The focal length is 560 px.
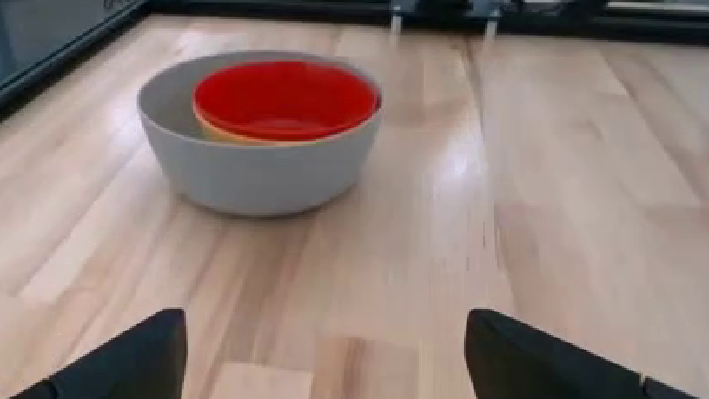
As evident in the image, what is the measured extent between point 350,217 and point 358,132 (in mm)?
55

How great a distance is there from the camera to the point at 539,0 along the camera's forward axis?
0.728m

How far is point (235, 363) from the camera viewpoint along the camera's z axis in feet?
0.805

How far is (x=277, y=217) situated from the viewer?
0.347 m

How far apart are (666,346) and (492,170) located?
6.67 inches

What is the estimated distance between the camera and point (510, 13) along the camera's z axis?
690mm

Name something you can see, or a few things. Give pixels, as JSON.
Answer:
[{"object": "yellow bowl", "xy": [221, 134]}]

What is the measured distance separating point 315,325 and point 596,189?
0.775 ft

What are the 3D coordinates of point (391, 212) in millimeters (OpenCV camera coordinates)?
(22, 9, 361)

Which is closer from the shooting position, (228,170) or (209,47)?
(228,170)

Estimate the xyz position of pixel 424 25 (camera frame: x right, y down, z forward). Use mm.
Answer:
(79, -204, 692)

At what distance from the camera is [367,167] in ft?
1.341

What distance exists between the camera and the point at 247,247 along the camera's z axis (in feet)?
1.043

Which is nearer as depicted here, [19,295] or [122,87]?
[19,295]

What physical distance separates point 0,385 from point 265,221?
17.0cm

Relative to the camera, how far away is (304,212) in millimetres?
353

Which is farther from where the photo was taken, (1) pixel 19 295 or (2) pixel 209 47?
(2) pixel 209 47

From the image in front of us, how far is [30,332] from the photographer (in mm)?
247
